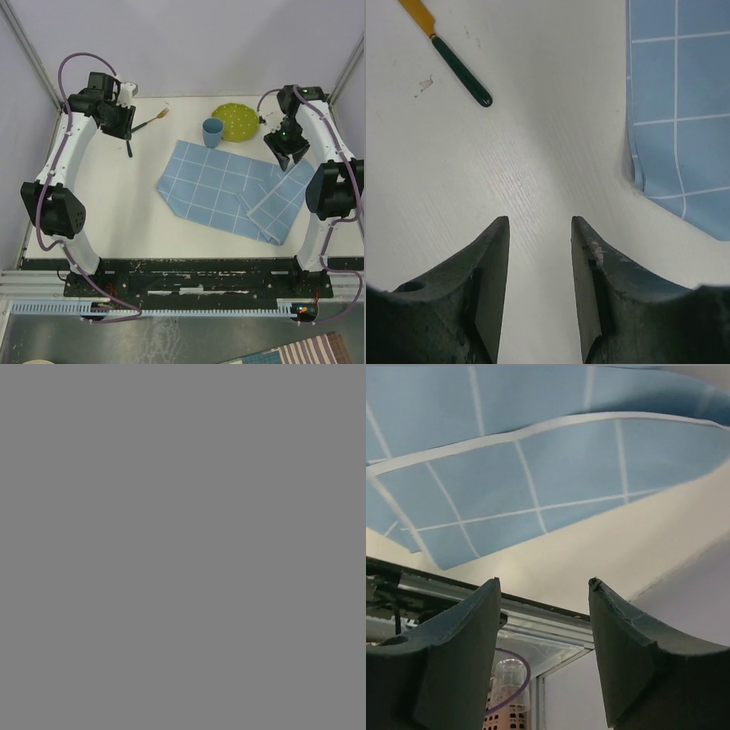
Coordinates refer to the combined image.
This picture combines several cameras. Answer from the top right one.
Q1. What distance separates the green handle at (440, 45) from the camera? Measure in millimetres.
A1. That's 312 millimetres.

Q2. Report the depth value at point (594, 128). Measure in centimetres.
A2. Point (594, 128) sits about 34.2 centimetres away.

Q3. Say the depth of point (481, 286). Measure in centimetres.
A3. I'd estimate 7.8 centimetres.

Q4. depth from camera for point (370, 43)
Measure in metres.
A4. Maybe 0.311 metres.

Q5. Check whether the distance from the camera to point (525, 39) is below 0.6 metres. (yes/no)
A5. Yes.

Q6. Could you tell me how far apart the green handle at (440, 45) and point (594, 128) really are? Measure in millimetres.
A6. Roughly 177 millimetres.

